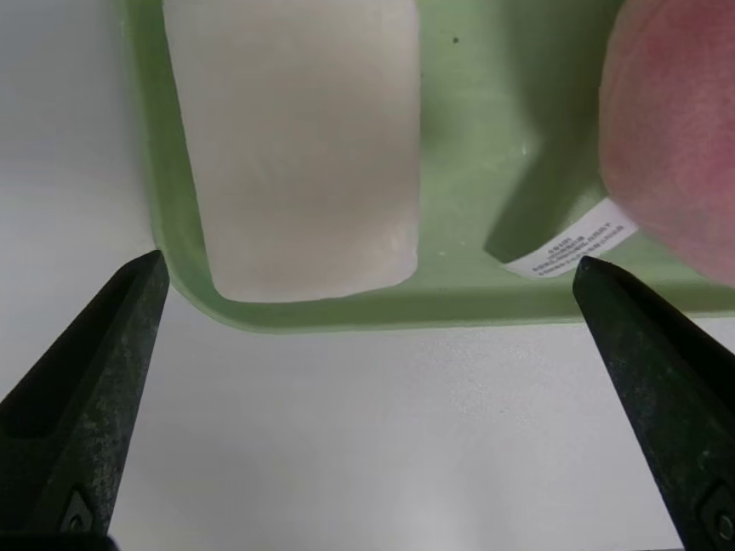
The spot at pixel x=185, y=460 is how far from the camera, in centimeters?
22 cm from the camera.

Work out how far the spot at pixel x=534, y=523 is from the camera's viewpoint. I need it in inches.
10 in or so.

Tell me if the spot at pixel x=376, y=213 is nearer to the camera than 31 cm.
yes

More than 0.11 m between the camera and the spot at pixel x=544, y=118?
yes

